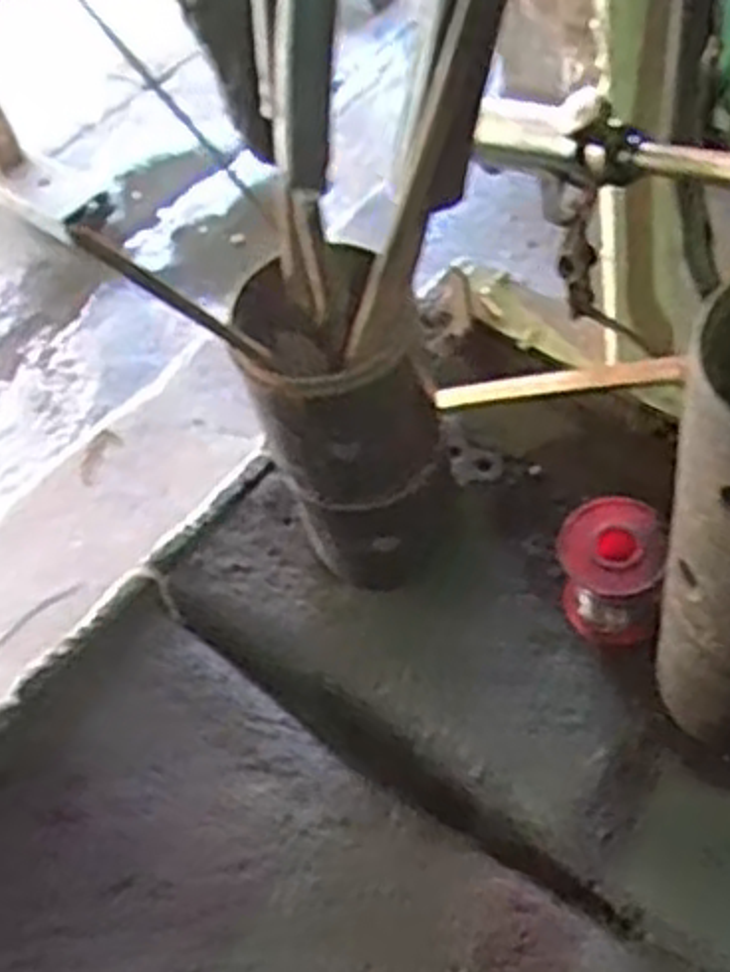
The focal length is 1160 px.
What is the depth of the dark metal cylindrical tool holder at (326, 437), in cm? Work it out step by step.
Edges: (272, 258), (402, 582)
Actual span ≈ 16.4 cm
Span in pixels = sqrt((402 - 272)^2 + (582 - 258)^2) = 349 px
Distance = focal length * actual span / span in pixels = 1160 * 16.4 / 349 = 54.5 cm
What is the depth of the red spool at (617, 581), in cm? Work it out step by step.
Edges: (610, 495), (610, 647)
Actual span ≈ 7.5 cm
Span in pixels = 647 - 495 = 152 px
Distance = focal length * actual span / span in pixels = 1160 * 7.5 / 152 = 57.2 cm
